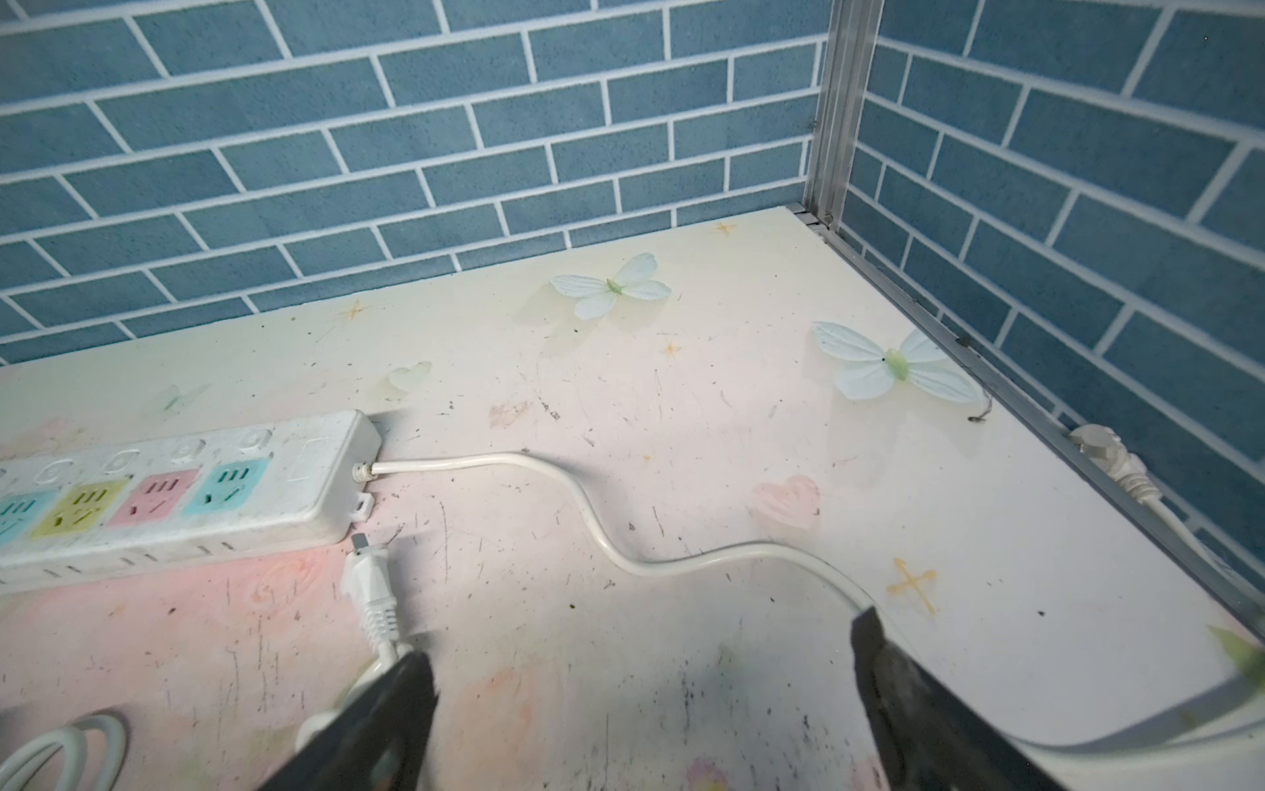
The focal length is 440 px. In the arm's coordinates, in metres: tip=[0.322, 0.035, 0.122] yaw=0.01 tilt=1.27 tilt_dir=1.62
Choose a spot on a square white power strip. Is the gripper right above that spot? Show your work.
Square white power strip: pixel (120, 523)
Where the gripper would land: (677, 773)
Error right in the picture: about -0.303 m
Error up in the picture: about 0.101 m
Picture right, in the arm's axes = (cos(yaw), sin(yaw)) = (cos(0.01), sin(0.01)) = (1.000, 0.010)
Picture up, in the arm's axes = (-sin(yaw), cos(yaw)) = (-0.010, 1.000)
Move = error right * picture right + error up * picture up = -0.303 * (1.000, 0.010) + 0.101 * (-0.010, 1.000) = (-0.304, 0.098) m
Goal = tip + move = (0.322, 0.035) + (-0.304, 0.098) = (0.018, 0.133) m
Distance to move = sqrt((-0.304)^2 + 0.098^2) = 0.319 m
Lined up (within 0.02 m)? 0.319 >= 0.02, so no
